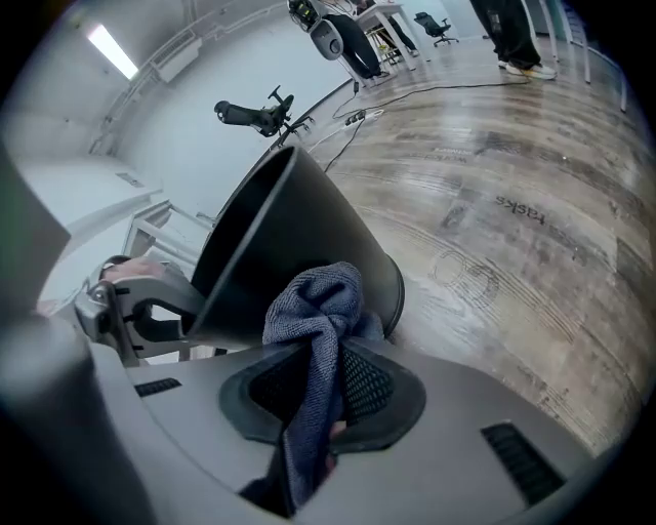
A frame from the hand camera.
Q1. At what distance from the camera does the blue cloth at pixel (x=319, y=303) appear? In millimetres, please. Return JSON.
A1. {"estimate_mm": 107}

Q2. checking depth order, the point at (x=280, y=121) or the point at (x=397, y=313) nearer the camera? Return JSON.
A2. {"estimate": "point at (x=397, y=313)"}

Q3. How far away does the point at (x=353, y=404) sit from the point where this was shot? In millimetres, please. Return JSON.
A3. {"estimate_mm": 80}

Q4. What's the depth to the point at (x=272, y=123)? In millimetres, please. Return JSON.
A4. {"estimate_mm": 1528}

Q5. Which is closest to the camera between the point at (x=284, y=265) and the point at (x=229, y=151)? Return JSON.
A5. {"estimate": "point at (x=284, y=265)"}

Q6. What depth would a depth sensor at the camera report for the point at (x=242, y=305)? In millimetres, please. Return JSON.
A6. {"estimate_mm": 84}

